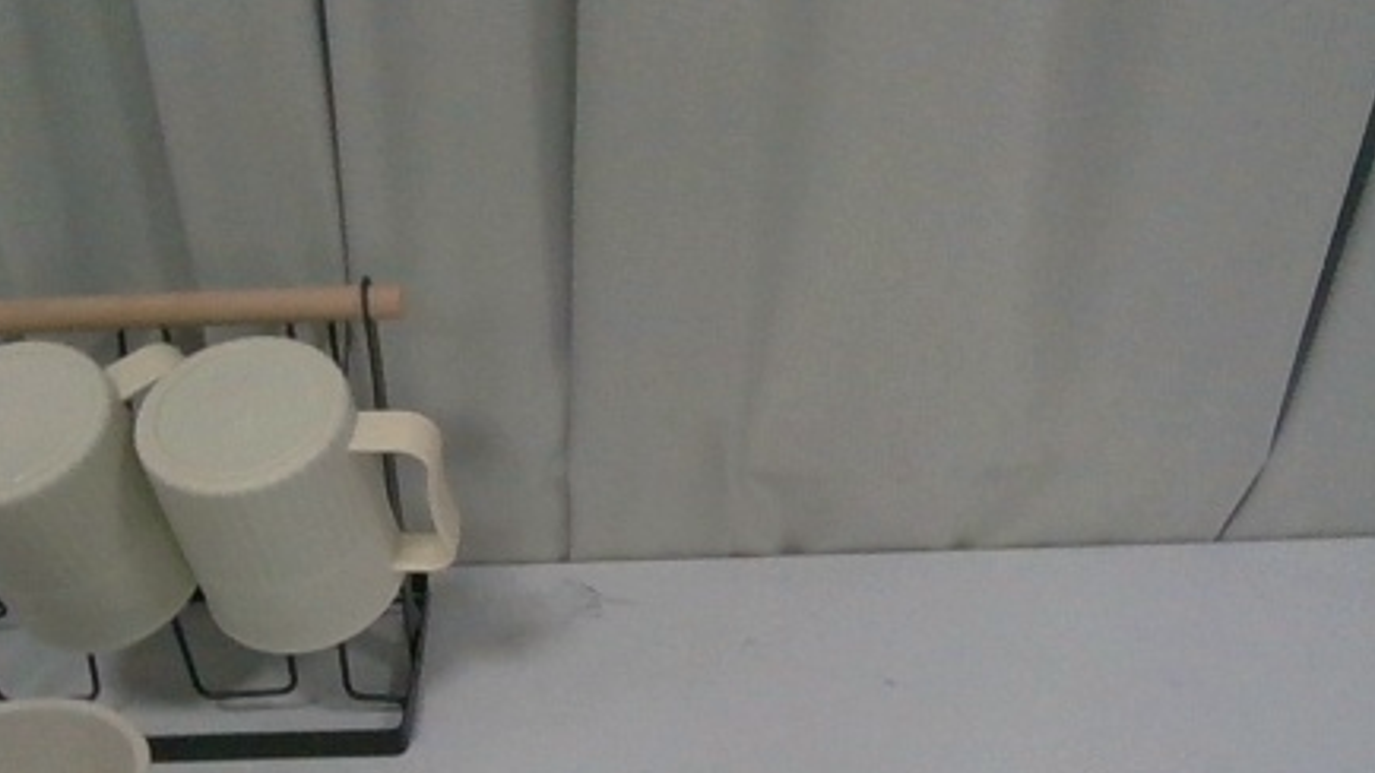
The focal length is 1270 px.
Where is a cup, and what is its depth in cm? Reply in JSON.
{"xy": [255, 445], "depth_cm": 43.4}
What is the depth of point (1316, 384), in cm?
60.1
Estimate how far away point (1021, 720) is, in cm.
54.0
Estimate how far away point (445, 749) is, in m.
0.53
